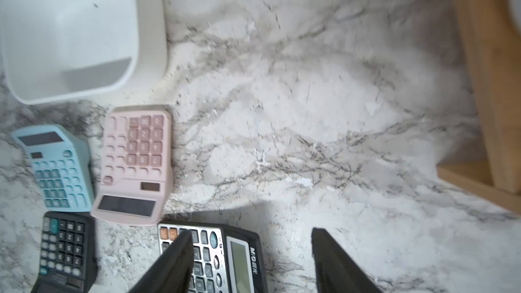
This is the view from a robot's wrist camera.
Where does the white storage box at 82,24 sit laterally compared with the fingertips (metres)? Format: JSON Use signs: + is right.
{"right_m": -0.271}

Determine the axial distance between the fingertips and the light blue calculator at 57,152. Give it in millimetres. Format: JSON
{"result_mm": 201}

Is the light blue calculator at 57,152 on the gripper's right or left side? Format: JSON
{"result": "left"}

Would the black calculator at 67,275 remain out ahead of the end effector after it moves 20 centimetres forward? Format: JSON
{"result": false}

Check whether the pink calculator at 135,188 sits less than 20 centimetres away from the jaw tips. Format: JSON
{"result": false}

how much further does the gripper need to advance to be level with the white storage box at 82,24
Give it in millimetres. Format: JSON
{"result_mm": 285}

